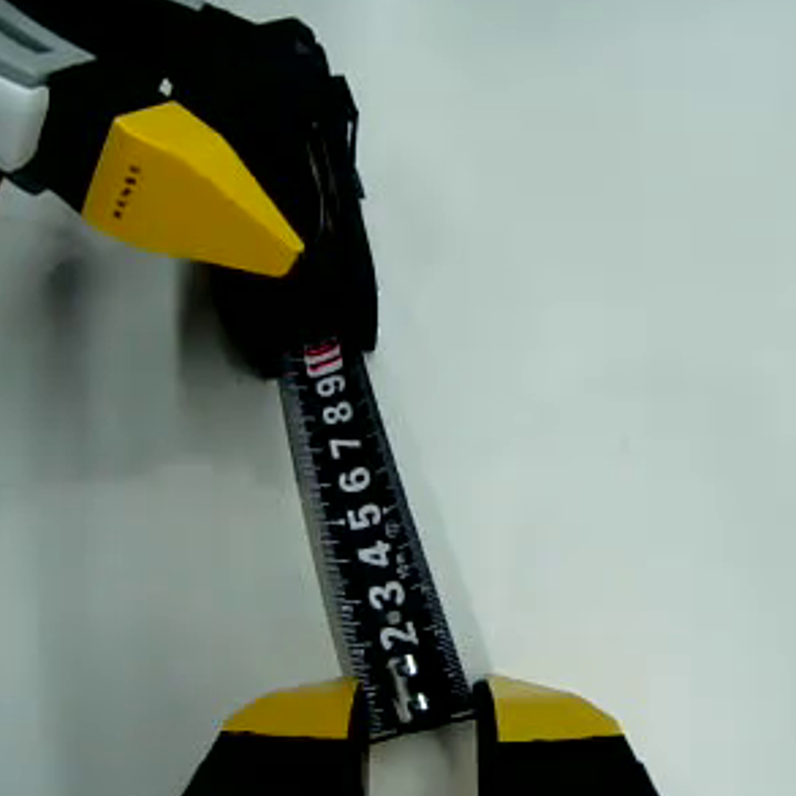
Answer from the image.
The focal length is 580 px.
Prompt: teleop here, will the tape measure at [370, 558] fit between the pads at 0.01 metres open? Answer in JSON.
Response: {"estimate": false}

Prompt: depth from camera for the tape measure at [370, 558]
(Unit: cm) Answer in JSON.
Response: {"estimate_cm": 12.8}

